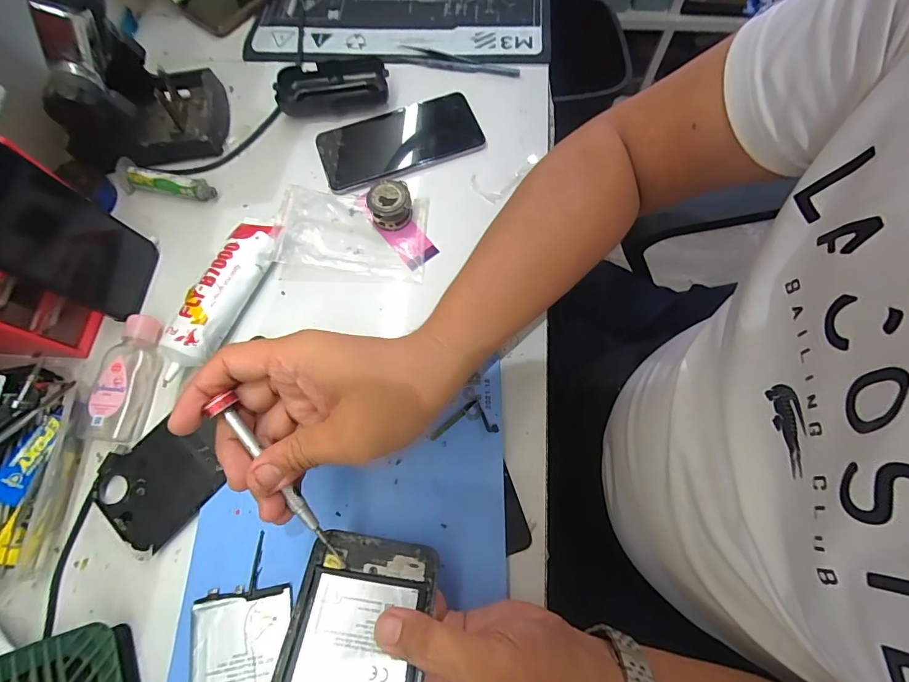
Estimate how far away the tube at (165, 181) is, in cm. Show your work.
Edges: (115, 170), (216, 197)
Physical span parallel to the image plane ≈ 10.1 cm
Apparent span = √((216 - 115)² + (197 - 170)²) = 105 px
Focal length ≈ 420 px
Depth = focal length · physical span / apparent span = 420 · 10.1 / 105 = 40.4 cm
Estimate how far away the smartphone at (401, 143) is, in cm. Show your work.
Edges: (322, 167), (476, 118)
Physical span parallel to the image plane ≈ 15.9 cm
Apparent span = √((476 - 322)² + (167 - 118)²) = 162 px
Depth = focal length · physical span / apparent span = 420 · 15.9 / 162 = 41.2 cm
